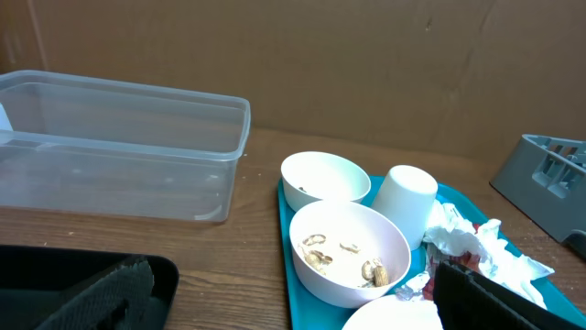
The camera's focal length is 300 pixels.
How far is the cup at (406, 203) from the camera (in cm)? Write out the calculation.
True size ~ 6.3 cm
Endpoints: (379, 190), (429, 215)
Apparent size = sqrt((429 - 379)**2 + (215 - 190)**2) = 56 px
Depth = focal length * true size / apparent size = 300 * 6.3 / 56 = 33.8 cm
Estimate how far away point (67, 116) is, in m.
0.433
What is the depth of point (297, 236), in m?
0.320
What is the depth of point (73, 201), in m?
0.321
